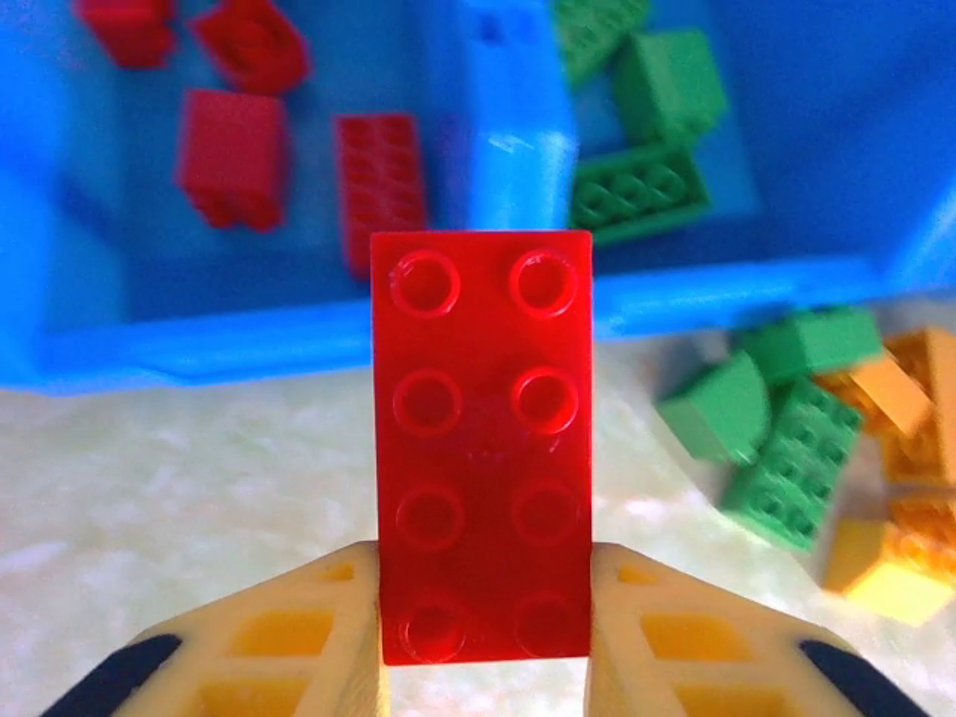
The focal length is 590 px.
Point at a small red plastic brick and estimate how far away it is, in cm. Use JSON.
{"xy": [480, 312], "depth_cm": 8.1}
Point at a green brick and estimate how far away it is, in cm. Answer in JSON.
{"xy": [781, 496], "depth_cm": 22.9}
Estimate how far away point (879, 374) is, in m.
0.233
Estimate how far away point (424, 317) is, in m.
0.081
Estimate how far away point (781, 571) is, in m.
0.244
